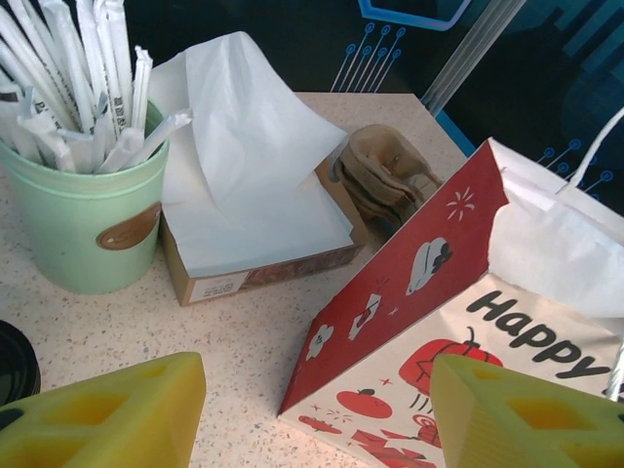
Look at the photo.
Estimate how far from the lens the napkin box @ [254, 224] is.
About 421 mm.

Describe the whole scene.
A speckled, light-coloured counter holds a mint-green bucket of wrapped straws, an open box of white sheets and a brown pulp carrier. A red and white bag with food drawings stands on the right, and two yellow gripper fingers reach in from the bottom. Behind the counter is a dark surface with blue line graphics.

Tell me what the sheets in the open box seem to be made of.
Thin white paper

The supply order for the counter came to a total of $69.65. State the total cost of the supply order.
The supply order cost $69.65 in total.

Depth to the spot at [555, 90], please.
About 659 mm.

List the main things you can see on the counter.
Green bucket of wrapped straws, open box of white sheets, brown pulp carrier, printed bag, black round object

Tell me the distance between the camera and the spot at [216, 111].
About 405 mm.

